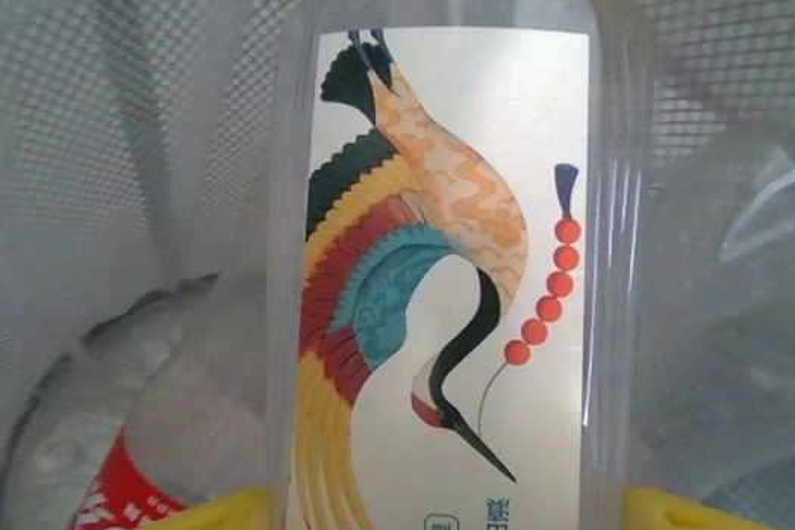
on the wrist cam picture how far up or down is the crane-label bottle at column 436, row 317 from where the fingers aim
Give it in inches. Format: JSON Use signs: + is up. -> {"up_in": 1.4}
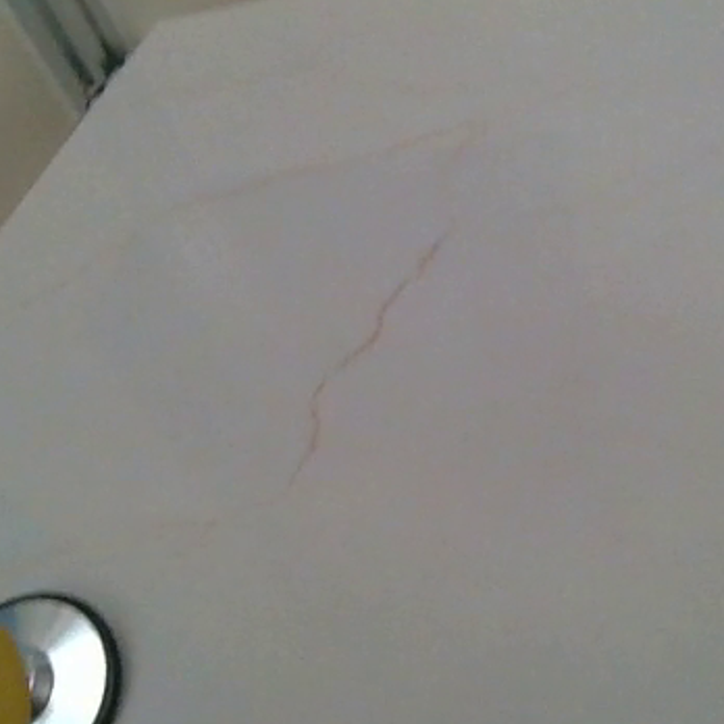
on the wrist cam picture how far up or down is the small round metal disc at column 65, row 687 from where the fingers aim
Give it in inches. Format: JSON Count up as positive. -> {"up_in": -2.9}
